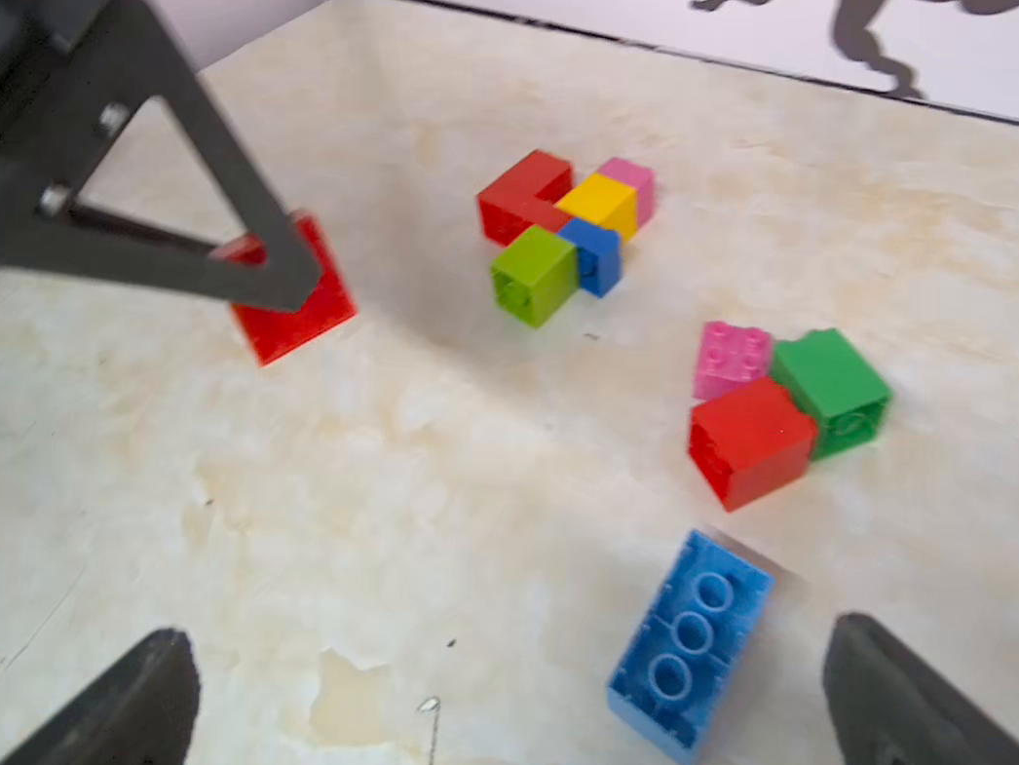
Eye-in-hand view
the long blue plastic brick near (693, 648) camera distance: 23 centimeters
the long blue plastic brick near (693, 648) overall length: 7 centimeters
